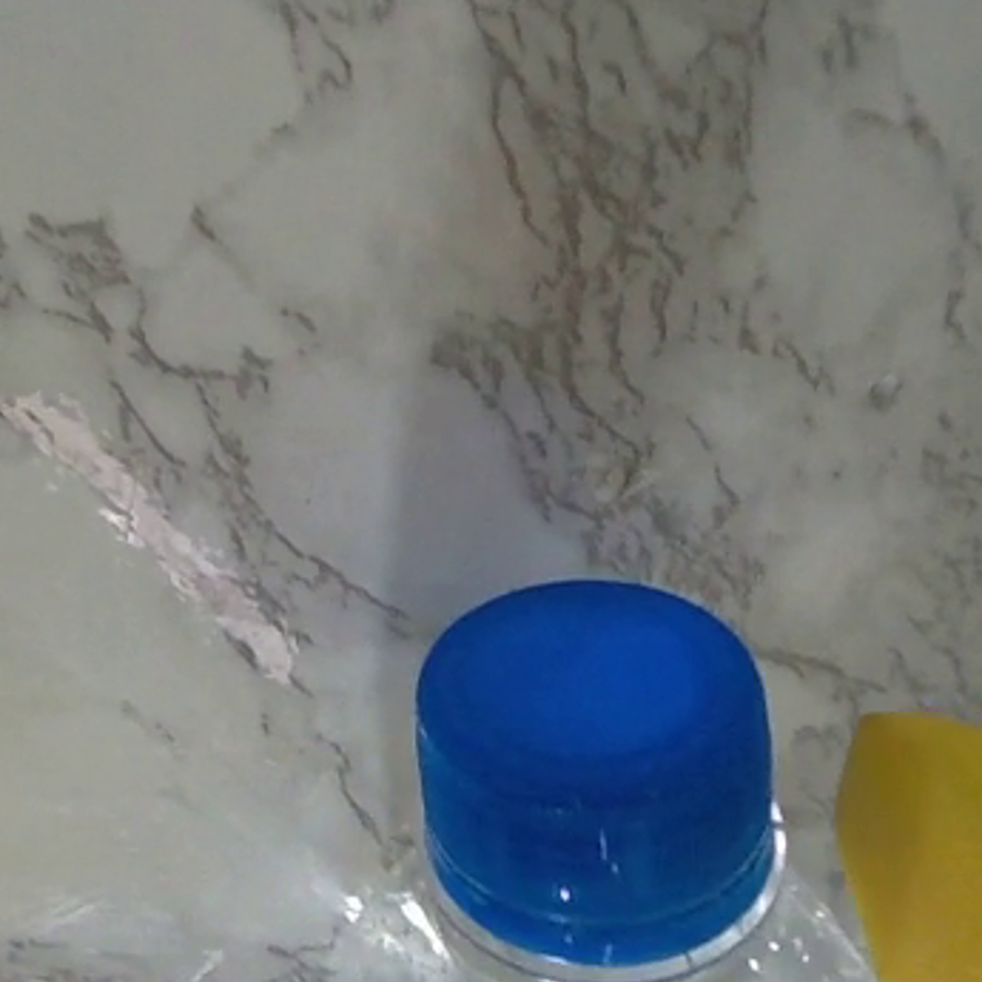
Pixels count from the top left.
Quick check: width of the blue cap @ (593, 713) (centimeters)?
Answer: 2.8 cm
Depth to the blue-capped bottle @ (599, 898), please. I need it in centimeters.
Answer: 8.6 cm
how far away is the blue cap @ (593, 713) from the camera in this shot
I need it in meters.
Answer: 0.090 m
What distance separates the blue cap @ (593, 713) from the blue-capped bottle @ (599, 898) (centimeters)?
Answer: 1.4 cm
